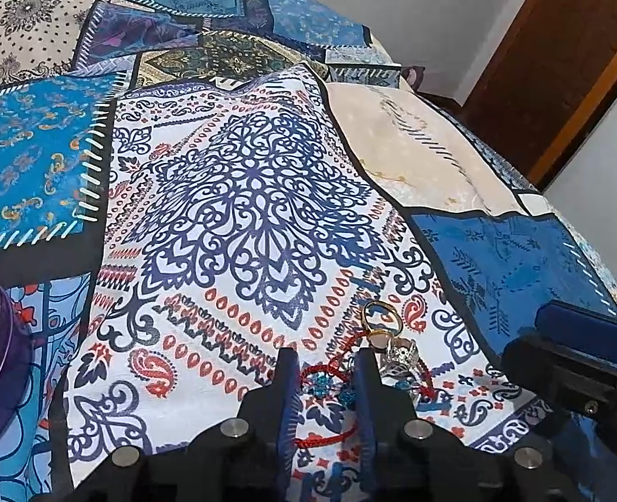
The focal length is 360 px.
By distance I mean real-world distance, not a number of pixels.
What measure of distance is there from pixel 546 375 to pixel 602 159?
1197 millimetres

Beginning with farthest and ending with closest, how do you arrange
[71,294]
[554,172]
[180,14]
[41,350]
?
[554,172] → [180,14] → [71,294] → [41,350]

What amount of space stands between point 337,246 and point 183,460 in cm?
11.0

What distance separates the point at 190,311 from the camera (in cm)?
12.1

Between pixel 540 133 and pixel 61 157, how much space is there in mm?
1952

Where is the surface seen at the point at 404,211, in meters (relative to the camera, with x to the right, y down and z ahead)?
(0.052, -0.022, 0.192)

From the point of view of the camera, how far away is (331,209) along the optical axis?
0.574 feet

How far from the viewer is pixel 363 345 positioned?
0.132 meters

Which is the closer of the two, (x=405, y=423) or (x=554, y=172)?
(x=405, y=423)

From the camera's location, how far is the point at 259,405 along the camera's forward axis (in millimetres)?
89

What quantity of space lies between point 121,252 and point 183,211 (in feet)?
0.121

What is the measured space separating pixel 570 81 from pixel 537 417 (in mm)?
1900

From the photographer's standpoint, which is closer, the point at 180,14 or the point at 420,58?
the point at 180,14

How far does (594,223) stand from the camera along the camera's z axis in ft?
2.964

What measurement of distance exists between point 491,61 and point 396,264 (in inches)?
86.40

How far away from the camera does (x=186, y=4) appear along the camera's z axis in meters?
0.543

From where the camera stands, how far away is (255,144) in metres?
0.184

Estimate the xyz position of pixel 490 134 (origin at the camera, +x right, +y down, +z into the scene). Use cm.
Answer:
(104.1, -69.1, 182.9)

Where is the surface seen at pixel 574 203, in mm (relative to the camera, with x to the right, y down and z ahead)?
(894, -176, 972)

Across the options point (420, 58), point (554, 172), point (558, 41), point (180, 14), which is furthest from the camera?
point (420, 58)

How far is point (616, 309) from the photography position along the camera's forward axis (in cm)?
22.3

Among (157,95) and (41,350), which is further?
(157,95)

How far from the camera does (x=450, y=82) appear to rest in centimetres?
195.8
